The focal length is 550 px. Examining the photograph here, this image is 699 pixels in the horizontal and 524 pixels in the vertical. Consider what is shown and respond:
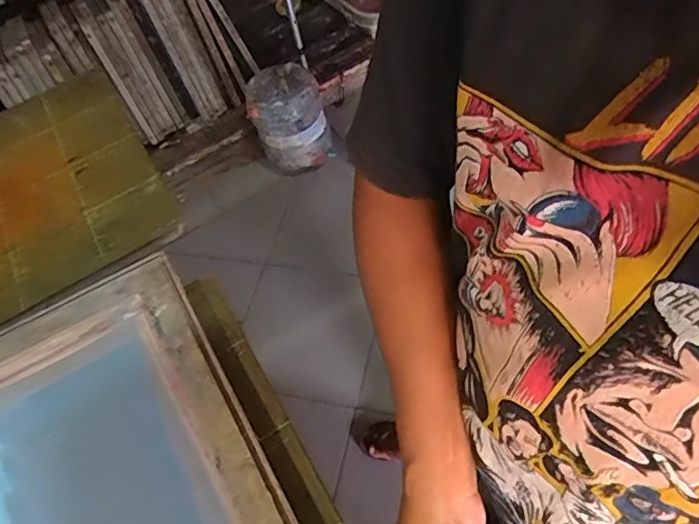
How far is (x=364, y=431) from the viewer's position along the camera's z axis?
1.35 m

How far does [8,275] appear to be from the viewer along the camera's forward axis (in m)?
0.66

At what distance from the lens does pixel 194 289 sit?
0.60 metres

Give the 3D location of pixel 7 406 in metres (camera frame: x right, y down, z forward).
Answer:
(-0.340, 0.144, 0.545)

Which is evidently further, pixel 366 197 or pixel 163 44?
pixel 163 44

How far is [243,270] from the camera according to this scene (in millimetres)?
1780

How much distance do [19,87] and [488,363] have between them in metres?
1.64

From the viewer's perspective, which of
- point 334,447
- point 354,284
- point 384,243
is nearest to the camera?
point 384,243

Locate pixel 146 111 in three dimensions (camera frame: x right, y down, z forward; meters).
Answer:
(-0.674, -0.501, 1.826)

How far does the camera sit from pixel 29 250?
2.170 feet

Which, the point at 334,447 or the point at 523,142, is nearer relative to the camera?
the point at 523,142

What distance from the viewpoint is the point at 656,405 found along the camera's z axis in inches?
10.58

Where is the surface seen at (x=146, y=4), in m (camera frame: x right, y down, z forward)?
(-0.562, -0.711, 1.518)

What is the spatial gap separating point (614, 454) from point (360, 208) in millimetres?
236

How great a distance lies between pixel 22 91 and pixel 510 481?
166.1 centimetres

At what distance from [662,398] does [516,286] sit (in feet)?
0.30

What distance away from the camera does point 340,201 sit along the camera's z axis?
1.83 m

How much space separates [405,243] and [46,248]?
484mm

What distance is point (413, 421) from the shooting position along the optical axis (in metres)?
0.41

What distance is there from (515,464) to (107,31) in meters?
1.66

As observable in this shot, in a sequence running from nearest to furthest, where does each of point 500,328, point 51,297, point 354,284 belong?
point 500,328 < point 51,297 < point 354,284

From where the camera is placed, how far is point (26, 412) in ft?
1.78

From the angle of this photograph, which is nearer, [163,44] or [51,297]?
[51,297]
